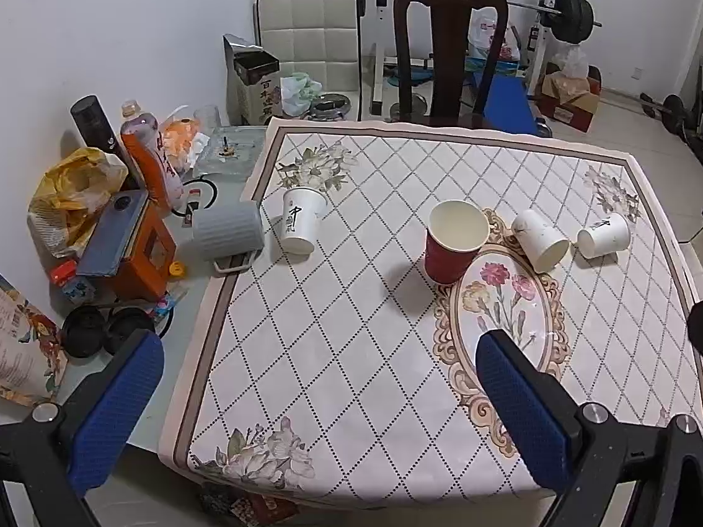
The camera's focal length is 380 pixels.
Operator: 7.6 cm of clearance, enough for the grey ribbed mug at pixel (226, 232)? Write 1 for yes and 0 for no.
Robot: 0
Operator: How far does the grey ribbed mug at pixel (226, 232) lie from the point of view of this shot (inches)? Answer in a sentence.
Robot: In this image, the depth of the grey ribbed mug at pixel (226, 232) is roughly 21.9 in.
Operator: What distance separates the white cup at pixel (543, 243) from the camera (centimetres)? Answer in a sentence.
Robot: The distance from the camera to the white cup at pixel (543, 243) is 50.4 cm.
